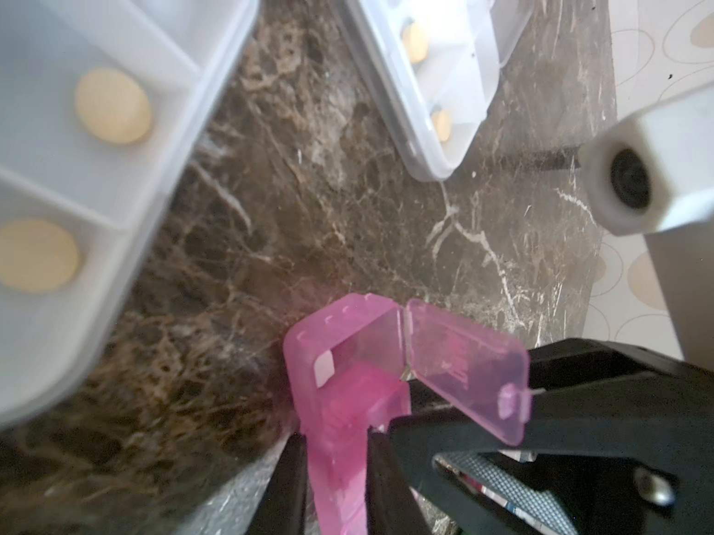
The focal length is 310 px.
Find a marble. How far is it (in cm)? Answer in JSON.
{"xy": [299, 220], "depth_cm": 9.5}
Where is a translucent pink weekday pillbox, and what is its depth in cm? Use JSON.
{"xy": [352, 332], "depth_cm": 9.3}
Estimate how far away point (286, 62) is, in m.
0.085
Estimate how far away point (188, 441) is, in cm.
8.1
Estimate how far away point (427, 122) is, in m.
0.108
